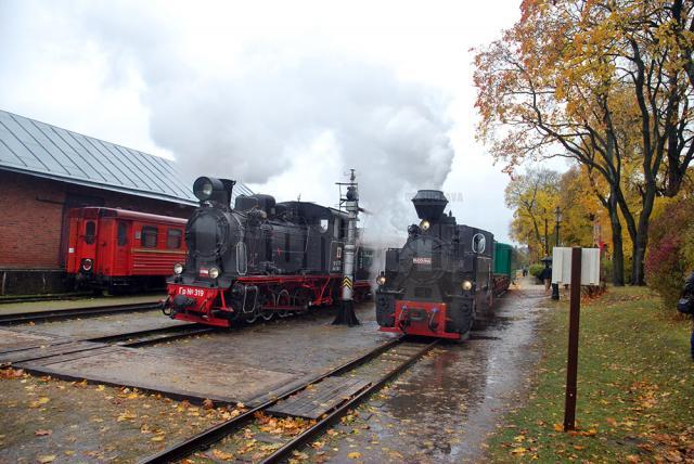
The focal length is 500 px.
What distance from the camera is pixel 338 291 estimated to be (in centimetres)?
1752

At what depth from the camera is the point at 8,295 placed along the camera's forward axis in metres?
15.4

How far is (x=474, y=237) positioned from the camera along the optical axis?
1212 centimetres

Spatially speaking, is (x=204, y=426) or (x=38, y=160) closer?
(x=204, y=426)

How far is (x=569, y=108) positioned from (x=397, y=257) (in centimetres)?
817

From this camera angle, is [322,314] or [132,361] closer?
[132,361]

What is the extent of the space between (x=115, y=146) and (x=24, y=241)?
8400 mm

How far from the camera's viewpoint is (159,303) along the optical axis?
16.1m

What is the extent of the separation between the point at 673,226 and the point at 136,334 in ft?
41.6

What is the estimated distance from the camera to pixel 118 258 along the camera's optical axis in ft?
55.5

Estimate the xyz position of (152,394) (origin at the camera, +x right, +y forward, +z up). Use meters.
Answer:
(-2.42, 6.24, -2.01)

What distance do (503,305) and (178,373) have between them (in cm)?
1673

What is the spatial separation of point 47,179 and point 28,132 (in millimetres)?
3720

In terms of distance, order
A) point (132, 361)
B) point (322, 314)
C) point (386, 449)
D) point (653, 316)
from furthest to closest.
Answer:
point (322, 314)
point (653, 316)
point (132, 361)
point (386, 449)

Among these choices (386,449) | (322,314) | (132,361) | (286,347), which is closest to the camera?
(386,449)

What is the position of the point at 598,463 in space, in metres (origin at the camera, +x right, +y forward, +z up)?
(2.32, 4.65, -2.14)

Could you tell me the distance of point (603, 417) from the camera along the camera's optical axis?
5984 millimetres

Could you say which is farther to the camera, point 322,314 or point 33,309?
point 322,314

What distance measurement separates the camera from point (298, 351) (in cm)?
966

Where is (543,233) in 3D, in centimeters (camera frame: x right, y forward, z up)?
(1892, 4834, -16)

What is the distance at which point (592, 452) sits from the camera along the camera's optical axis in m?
4.91

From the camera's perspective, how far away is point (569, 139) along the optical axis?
2075 cm

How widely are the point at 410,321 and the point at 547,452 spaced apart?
610cm
